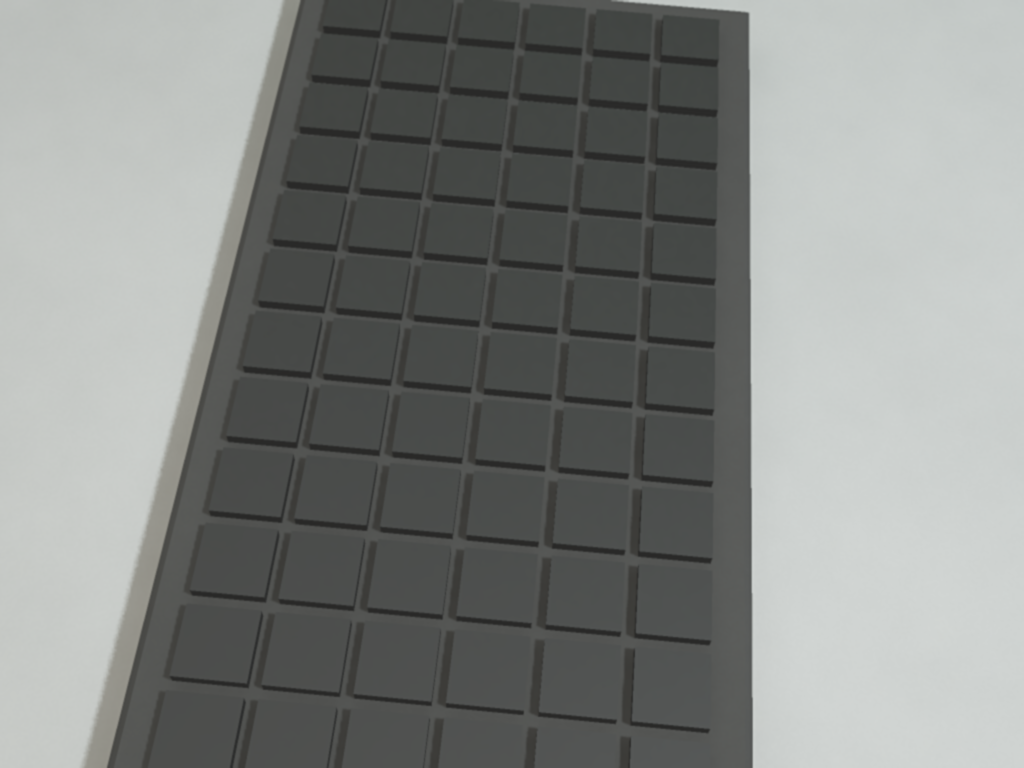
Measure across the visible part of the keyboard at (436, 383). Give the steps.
Actual span ~ 12.9 cm
Edge pixels: (204, 383), (750, 383)
Apparent span = 750 - 204 = 546 px
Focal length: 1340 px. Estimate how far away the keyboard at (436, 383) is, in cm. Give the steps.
Distance = focal length * actual span / apparent span = 1340 * 12.9 / 546 = 31.7 cm
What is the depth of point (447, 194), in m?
0.34
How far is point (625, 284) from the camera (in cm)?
33.1
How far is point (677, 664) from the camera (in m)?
0.28
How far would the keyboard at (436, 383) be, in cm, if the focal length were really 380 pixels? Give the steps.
Distance = focal length * actual span / apparent span = 380 * 12.9 / 546 = 9.0 cm
